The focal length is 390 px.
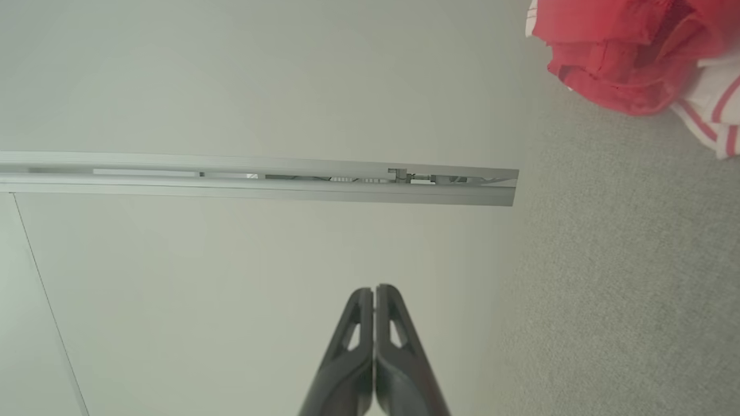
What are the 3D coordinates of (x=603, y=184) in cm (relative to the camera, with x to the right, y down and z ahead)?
(15.1, -1.5, 25.5)

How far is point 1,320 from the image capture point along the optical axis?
0.867 metres

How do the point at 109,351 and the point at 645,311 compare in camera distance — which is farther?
the point at 109,351

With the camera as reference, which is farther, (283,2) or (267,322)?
(267,322)

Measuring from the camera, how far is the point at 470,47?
0.699 meters

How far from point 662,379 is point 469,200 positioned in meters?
0.600

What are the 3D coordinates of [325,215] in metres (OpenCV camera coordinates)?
(-0.088, 0.015, 0.785)

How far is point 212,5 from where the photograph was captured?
2.294ft

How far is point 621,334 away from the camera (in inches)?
8.38

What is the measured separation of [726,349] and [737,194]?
6.4 centimetres

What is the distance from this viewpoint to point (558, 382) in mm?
272

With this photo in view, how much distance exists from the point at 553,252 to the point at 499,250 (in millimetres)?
475

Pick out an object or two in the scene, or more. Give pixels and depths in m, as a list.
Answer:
- garment (706, 33): 0.157 m

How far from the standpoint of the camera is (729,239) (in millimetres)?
157

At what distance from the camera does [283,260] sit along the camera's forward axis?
0.809 m

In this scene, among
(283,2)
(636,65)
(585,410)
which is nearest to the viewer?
(636,65)

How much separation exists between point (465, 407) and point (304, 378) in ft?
1.246

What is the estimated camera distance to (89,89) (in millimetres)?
743
